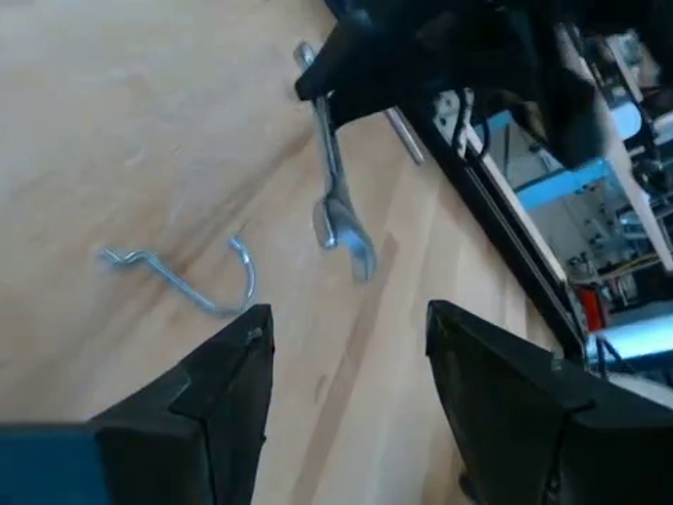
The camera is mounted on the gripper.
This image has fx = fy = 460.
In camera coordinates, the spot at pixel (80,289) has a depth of 16 centimetres.
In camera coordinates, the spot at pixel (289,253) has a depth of 25 centimetres.
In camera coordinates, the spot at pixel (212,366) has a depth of 7 centimetres.
